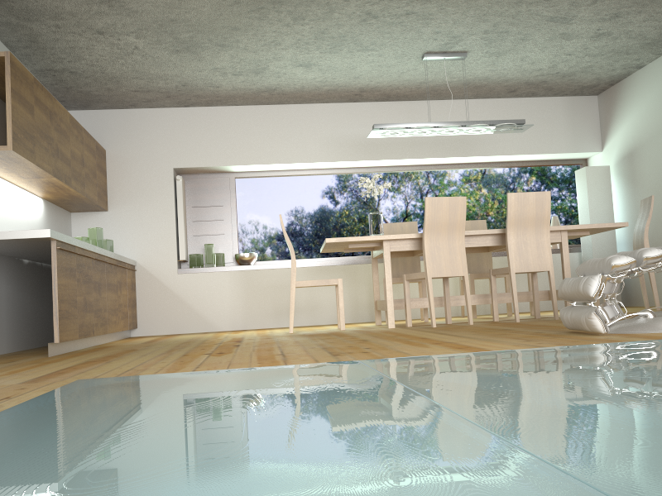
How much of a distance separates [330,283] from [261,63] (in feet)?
7.01

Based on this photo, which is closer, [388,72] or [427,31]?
[427,31]

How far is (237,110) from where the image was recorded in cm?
805

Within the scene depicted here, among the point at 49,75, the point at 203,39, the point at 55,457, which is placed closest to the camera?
the point at 55,457

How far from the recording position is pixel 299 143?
319 inches

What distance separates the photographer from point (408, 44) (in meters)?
6.40

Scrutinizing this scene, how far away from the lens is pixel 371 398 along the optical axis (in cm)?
182

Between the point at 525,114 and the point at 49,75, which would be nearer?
the point at 49,75

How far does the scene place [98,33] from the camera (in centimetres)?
576

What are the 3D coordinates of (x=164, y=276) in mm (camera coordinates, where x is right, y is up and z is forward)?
(-1776, -304, 7834)

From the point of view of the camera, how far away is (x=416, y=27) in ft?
19.8

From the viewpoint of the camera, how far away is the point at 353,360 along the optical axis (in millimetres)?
2990

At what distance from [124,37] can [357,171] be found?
3.40 m

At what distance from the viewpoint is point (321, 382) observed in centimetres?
226

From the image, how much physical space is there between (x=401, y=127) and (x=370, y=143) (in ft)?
5.37

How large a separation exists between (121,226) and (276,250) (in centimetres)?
173

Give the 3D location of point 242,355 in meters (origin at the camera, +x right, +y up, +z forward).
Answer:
(-0.45, -0.55, 3.71)

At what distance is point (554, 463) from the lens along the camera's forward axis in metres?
1.03

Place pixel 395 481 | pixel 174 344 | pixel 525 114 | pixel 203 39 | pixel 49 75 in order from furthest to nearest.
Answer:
pixel 525 114 → pixel 49 75 → pixel 203 39 → pixel 174 344 → pixel 395 481

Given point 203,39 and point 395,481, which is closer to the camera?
point 395,481

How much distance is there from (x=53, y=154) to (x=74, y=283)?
120cm

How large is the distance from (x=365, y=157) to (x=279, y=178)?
3.45 ft

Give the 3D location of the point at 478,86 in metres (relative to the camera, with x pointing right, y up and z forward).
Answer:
(1.58, 1.73, 7.84)
